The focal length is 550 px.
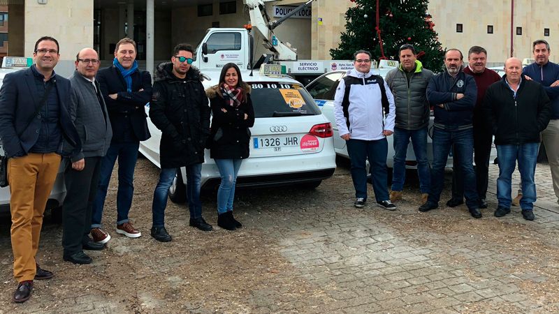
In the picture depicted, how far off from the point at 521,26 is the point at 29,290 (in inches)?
1311

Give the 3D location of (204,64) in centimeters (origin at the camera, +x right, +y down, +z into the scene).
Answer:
(-206, -254, 1505)

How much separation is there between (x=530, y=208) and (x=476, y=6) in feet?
87.1

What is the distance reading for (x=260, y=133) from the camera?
589 centimetres

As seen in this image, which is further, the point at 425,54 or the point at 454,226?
the point at 425,54

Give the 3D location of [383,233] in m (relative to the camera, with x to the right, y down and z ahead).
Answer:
(1.06, 0.78, 5.61)

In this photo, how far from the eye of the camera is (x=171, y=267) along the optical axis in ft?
15.2

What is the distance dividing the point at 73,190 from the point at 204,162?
58.1 inches

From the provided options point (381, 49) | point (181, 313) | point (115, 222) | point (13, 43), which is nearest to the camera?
point (181, 313)

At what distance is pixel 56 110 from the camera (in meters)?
4.12

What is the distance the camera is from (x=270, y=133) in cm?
593

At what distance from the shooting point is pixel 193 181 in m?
5.50

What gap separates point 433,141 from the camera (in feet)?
20.9

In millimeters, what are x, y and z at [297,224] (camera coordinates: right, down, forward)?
(191, 724, 5887)

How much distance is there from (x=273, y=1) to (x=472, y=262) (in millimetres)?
15948

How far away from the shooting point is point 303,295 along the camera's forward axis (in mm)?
4090

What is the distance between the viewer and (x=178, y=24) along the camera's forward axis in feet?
105

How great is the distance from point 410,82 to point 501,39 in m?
27.6

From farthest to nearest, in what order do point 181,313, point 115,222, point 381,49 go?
point 381,49
point 115,222
point 181,313

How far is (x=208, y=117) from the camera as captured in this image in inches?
211

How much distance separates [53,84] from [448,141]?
4.22 m

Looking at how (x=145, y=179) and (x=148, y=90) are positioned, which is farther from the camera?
(x=145, y=179)

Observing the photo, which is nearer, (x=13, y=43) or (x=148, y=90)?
(x=148, y=90)
